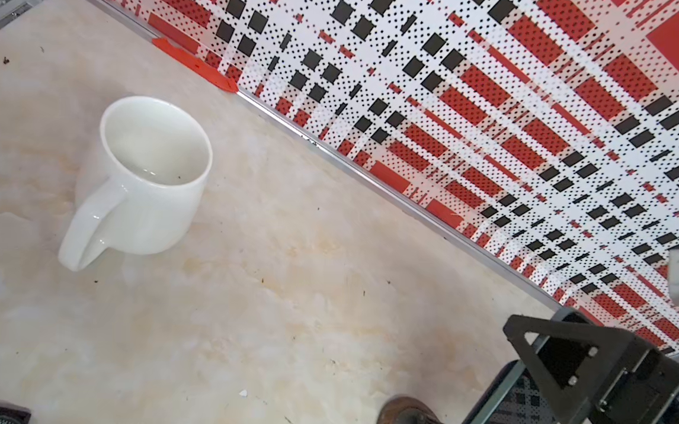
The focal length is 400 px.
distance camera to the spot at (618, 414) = 0.245 m.
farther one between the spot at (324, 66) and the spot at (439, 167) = The spot at (439, 167).
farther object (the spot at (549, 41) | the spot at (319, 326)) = The spot at (549, 41).
